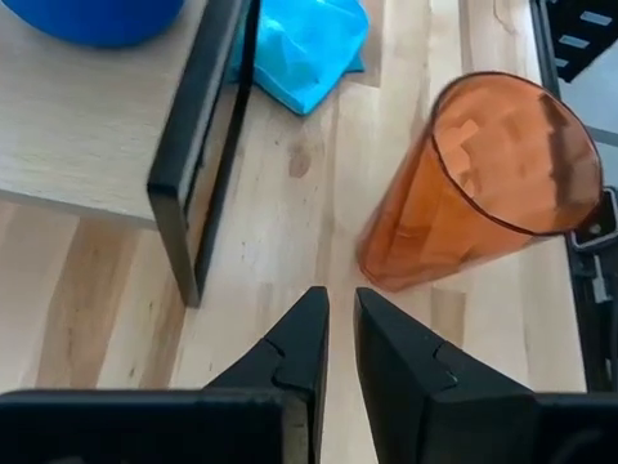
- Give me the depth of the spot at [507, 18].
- From where the picture was taken, the spot at [507, 18] is about 491mm away.
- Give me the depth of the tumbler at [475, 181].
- From where the picture was taken, the tumbler at [475, 181] is about 263mm away.
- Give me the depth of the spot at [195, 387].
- From where the picture was taken, the spot at [195, 387] is about 272mm away.
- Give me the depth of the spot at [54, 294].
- From where the picture was taken, the spot at [54, 294] is about 275mm away.
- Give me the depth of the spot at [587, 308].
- From where the picture was taken, the spot at [587, 308] is about 354mm away.
